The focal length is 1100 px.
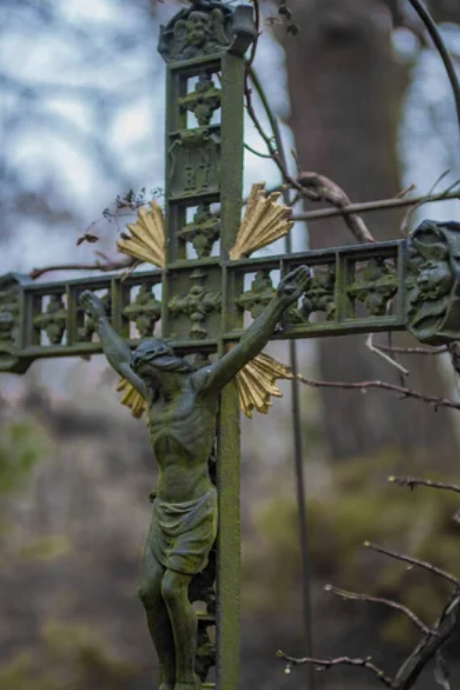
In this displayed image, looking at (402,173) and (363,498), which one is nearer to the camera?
(363,498)

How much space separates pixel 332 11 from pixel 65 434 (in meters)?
4.23

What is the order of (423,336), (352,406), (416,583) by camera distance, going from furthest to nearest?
(352,406) → (416,583) → (423,336)

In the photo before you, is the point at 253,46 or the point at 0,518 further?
the point at 0,518

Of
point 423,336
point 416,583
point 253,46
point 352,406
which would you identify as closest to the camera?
point 423,336

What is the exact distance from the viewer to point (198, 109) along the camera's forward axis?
10.3 feet

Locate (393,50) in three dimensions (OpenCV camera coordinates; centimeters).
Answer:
(110, -200, 747)

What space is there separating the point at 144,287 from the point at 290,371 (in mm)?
605

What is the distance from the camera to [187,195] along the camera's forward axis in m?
3.12

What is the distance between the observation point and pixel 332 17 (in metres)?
7.05

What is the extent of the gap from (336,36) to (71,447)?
19.6 feet

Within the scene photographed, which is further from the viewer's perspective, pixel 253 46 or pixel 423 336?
pixel 253 46

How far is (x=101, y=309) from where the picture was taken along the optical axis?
10.7 feet

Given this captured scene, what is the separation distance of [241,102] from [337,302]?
2.31 ft

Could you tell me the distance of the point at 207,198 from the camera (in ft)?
10.2

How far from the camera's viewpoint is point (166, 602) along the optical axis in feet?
9.12

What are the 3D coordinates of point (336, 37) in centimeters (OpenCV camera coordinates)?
(69, -198, 711)

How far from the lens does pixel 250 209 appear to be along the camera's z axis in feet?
9.70

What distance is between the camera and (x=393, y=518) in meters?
6.24

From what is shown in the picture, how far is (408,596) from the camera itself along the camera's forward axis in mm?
5986

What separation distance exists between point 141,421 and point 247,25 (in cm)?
717

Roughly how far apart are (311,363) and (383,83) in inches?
150

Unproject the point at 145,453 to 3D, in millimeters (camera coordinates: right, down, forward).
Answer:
(-744, 957, 9689)
